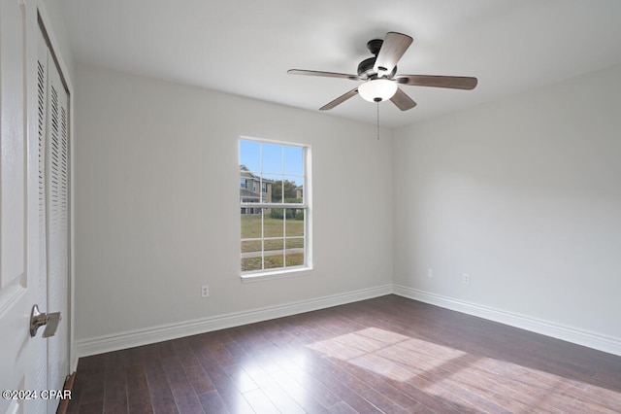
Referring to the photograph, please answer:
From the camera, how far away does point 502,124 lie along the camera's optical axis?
12.1 feet

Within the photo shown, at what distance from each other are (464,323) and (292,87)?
3.21 metres

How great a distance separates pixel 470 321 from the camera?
3.71 m

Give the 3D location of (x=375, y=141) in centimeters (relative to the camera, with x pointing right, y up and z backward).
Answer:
(97, 98, -484)

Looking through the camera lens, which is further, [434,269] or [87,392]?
[434,269]

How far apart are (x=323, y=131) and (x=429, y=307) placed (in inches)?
107

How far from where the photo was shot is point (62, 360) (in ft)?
7.16

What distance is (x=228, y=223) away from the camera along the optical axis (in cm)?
355

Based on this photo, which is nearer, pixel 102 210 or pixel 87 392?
pixel 87 392

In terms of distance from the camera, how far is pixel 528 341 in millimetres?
3131

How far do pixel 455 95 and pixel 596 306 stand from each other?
2.46m

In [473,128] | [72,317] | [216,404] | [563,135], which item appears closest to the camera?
[216,404]

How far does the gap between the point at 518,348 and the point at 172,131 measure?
12.8 ft

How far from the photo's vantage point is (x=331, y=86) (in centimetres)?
333

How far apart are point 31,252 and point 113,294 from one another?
239cm

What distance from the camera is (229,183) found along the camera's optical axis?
140 inches

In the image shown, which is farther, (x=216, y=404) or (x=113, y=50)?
(x=113, y=50)

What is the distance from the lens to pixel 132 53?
2662mm

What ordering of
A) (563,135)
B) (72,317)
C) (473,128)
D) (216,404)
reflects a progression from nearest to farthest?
(216,404)
(72,317)
(563,135)
(473,128)

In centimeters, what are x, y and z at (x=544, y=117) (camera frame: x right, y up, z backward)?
(242, 93, -333)

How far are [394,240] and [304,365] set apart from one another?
9.27 ft

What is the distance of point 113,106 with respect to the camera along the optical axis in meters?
2.95

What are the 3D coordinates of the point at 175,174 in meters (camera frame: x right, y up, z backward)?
(-1.36, 0.33, -3.24)
